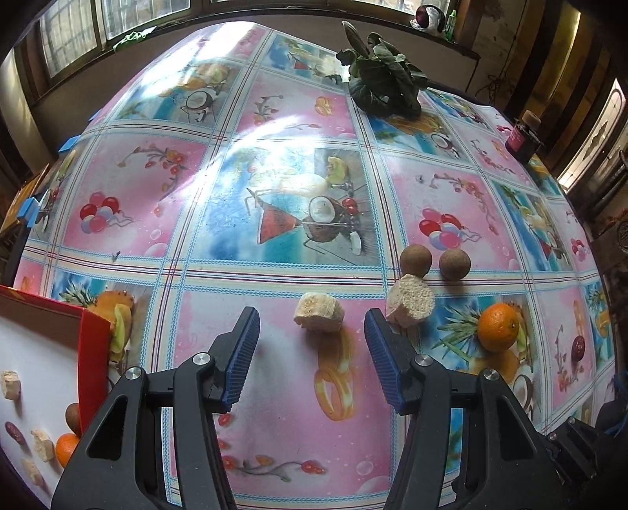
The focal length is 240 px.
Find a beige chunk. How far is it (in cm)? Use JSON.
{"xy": [319, 312], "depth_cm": 11.7}
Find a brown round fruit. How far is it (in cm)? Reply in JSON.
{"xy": [415, 261], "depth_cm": 13.8}
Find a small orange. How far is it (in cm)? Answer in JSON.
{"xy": [498, 323], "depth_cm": 11.6}
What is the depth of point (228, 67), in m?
0.230
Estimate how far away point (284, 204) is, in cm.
17.5
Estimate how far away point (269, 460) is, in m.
0.094
